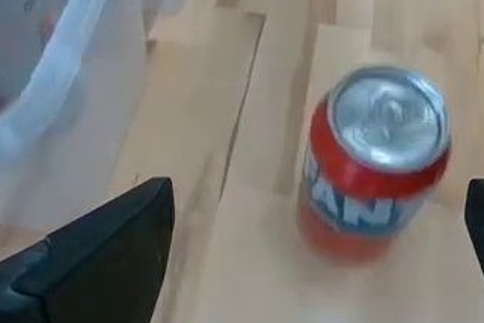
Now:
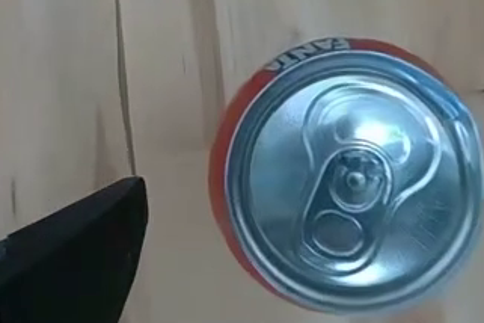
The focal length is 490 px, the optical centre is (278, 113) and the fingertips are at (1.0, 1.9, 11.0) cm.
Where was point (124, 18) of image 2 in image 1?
[246, 103]
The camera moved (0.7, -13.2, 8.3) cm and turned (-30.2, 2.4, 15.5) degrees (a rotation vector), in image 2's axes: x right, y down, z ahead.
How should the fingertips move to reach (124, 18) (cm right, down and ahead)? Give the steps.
In image 1: (246, 103)
Lens distortion: small
With the camera's turn undone = (246, 103) rotated by (30.2, -2.4, -15.5) degrees = (177, -168)
Parallax in y = -168 - 18 = -186 px
Pixels from centre = -168 - 113 = -281 px
Depth = (focal length * move down - pixels from centre * move ahead) / parallax = (490 * (-13.2) - (-281) * 8.3) / (-186) = (-6468 - (-2332.3)) / (-186) = -4135.7 / (-186) = 22.2 cm
Right of the camera = (x - centre x) * depth / focal length = (124 - 278) * 22.2 / 490 = -7.0 cm
Down from the camera = (y - centre y) * depth / focal length = (18 - 113) * 22.2 / 490 = -4.3 cm
Offset = (right, down, depth) - fingertips = (-7.0, -4.3, 22.2) - (1.0, 1.9, 11.0) = (-8.0, -6.2, 11.2) cm
Would closing now pinch that exact spot? no
